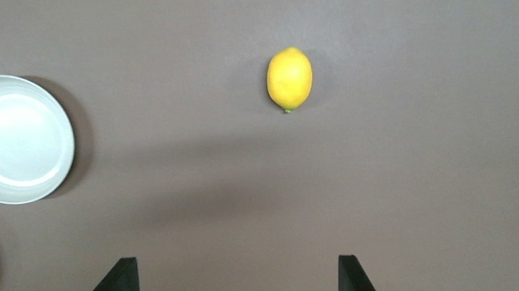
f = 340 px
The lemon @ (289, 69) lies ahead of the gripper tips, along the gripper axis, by 31.0 centimetres.
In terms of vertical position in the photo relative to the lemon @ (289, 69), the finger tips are further down.
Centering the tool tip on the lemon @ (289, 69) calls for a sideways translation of 5.2 centimetres right.
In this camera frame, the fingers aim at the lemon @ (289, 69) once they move up.
